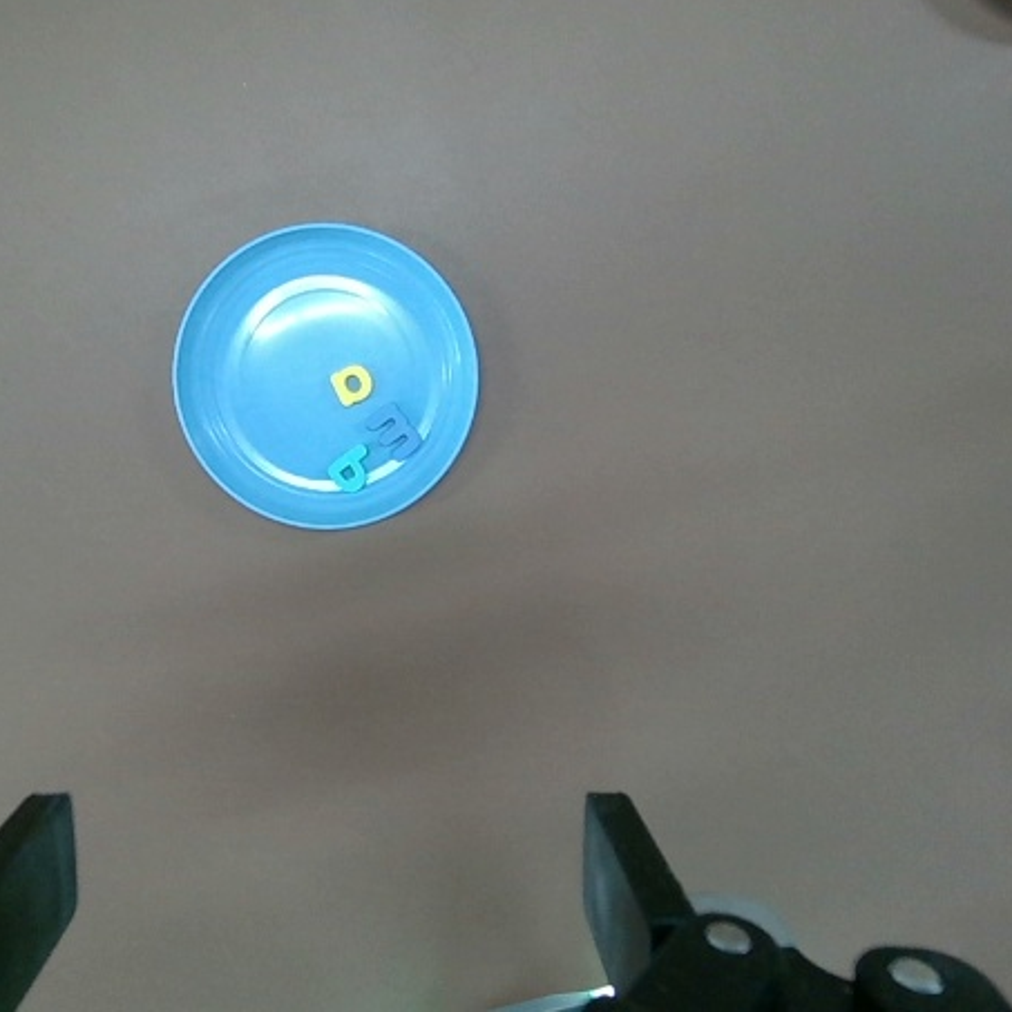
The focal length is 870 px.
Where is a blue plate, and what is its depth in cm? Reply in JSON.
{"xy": [327, 363], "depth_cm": 57.6}
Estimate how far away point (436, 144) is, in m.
0.561
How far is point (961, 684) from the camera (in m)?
0.629
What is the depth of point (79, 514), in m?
0.594
